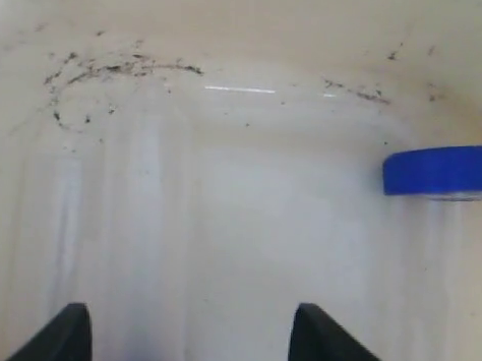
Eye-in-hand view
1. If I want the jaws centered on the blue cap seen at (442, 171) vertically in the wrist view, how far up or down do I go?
2.8 cm up
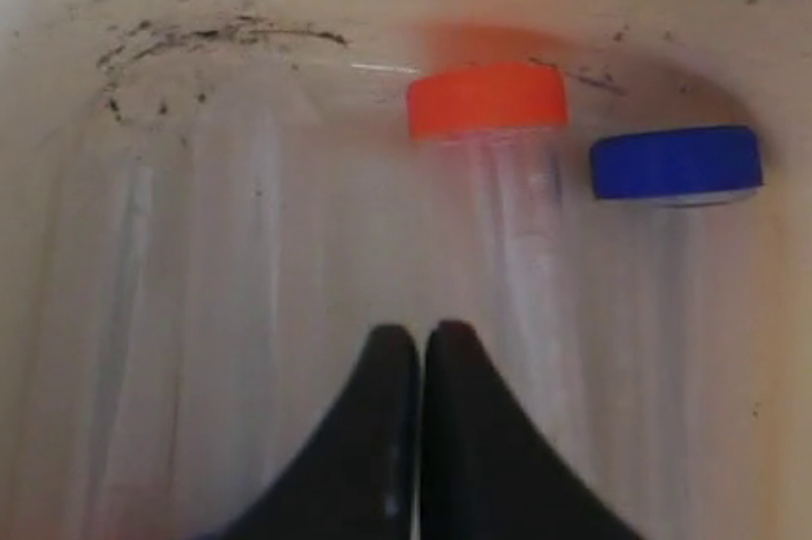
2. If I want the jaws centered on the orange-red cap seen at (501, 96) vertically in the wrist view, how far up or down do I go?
1.4 cm up
